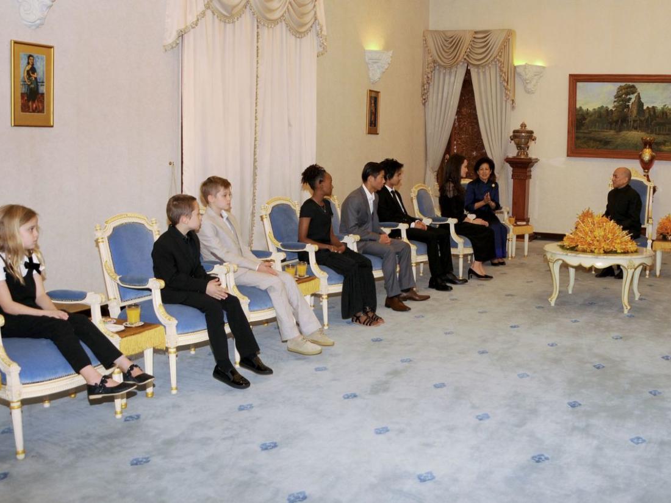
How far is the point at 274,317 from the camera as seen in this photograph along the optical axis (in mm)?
6232

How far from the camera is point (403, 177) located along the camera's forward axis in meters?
12.7

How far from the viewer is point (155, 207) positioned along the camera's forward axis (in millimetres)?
7116

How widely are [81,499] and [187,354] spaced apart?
2556 millimetres

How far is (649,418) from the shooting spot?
494cm

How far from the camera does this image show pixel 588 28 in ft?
41.3

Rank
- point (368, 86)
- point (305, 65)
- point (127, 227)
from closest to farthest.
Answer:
point (127, 227) → point (305, 65) → point (368, 86)

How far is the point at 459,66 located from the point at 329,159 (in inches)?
167

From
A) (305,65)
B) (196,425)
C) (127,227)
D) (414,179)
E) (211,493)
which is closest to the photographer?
(211,493)

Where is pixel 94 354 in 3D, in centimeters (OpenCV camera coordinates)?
(-141, 60, 464)

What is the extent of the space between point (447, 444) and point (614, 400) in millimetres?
1447

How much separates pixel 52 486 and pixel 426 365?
3.00m

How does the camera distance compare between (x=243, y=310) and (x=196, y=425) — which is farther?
(x=243, y=310)

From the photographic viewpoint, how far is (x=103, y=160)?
651 cm

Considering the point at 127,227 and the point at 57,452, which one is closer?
the point at 57,452

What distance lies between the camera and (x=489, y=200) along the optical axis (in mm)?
10356

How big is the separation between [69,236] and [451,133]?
860 cm

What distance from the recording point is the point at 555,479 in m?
4.07

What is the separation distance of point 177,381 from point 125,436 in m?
1.05

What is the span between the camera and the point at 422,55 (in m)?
13.3

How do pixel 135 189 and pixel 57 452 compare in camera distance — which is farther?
pixel 135 189

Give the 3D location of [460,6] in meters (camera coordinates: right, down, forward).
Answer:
(2.13, -4.16, 13.32)

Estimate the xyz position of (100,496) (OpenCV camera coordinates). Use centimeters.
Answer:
(-114, 119, 384)
